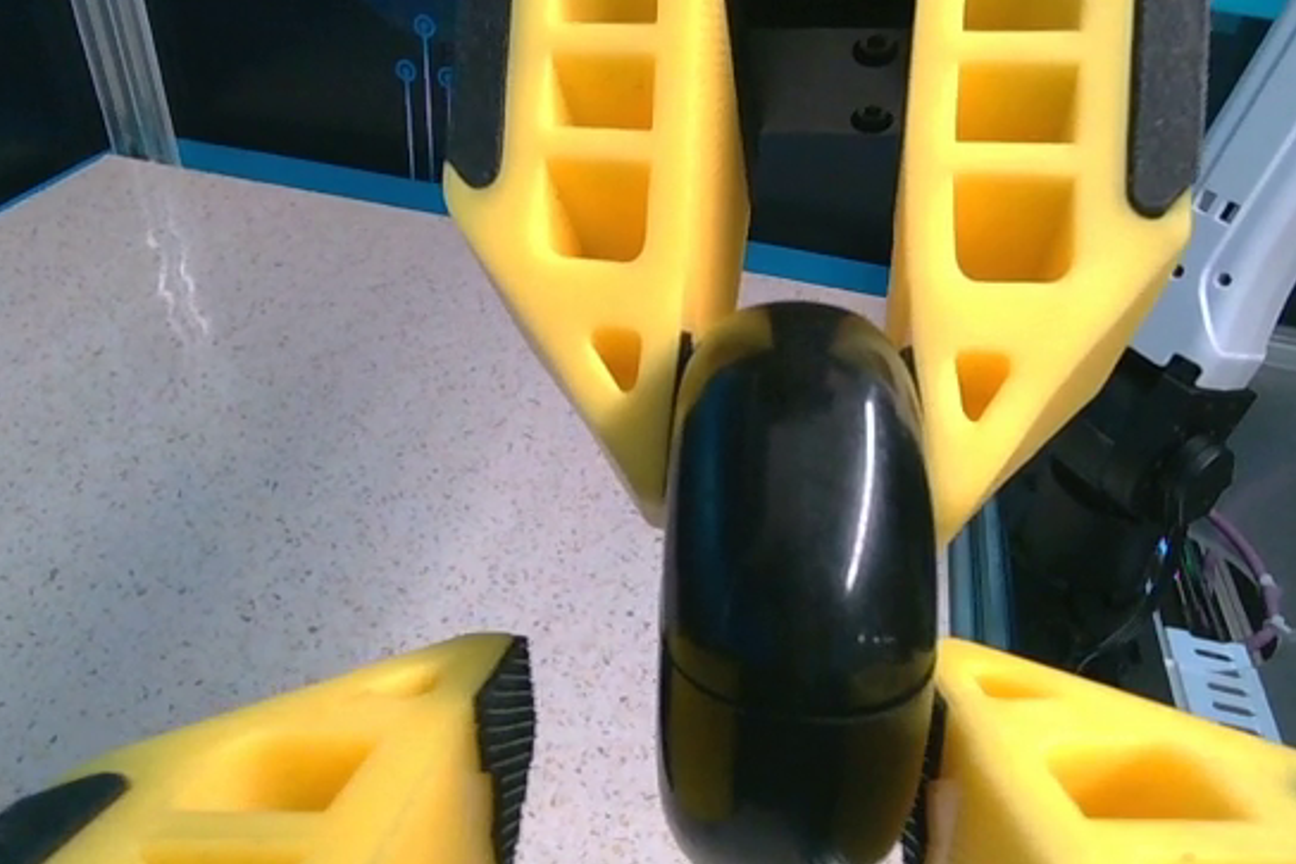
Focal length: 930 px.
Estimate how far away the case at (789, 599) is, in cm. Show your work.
Real size ≈ 1.9 cm
Endpoints: (661, 599), (935, 599)
Apparent size = 935 - 661 = 274 px
Distance = focal length · real size / apparent size = 930 · 1.9 / 274 = 6.4 cm
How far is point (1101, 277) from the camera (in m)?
0.080
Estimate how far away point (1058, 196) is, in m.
0.084
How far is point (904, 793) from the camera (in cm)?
6.8
